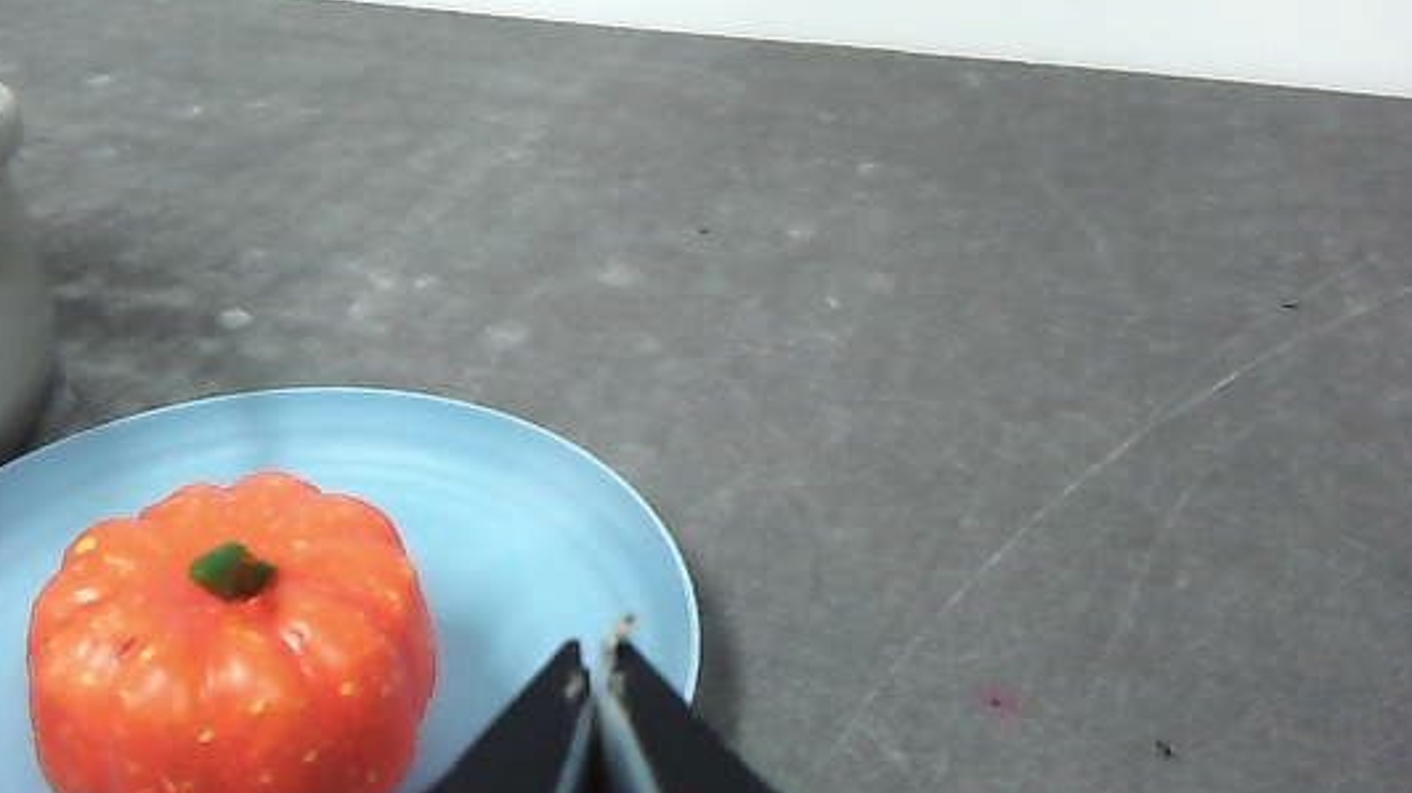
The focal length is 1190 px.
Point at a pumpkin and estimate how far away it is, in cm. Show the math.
Location: (232, 640)
Endpoints: (31, 674), (434, 651)
Span in pixels = √((434 - 31)² + (674 - 651)²) = 404 px
Real span ≈ 7.5 cm
Depth = focal length × real span / span in pixels = 1190 × 7.5 / 404 = 22.1 cm
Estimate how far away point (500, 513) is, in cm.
33.1
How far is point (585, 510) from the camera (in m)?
0.32
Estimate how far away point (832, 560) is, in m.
0.33
